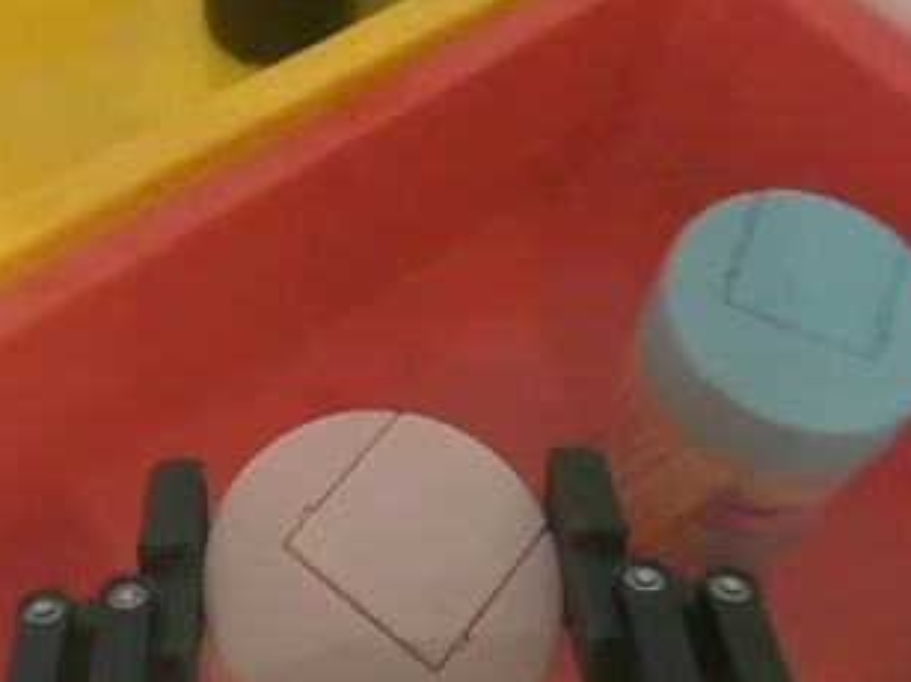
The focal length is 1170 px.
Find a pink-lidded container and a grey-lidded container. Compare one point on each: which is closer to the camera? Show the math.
Pink-lidded container: pixel (378, 564), depth ≈ 16.9 cm
Grey-lidded container: pixel (787, 327), depth ≈ 19.6 cm
Comparison: 16.9 < 19.6
Answer: pink-lidded container
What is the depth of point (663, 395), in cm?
20.6
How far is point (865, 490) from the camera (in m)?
0.26
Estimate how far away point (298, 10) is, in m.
0.31
